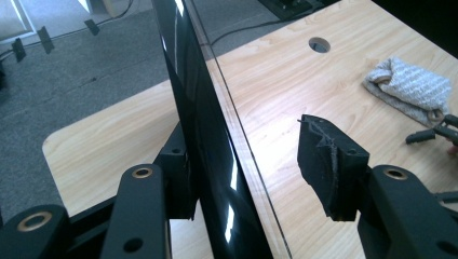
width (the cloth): 8.5 cm
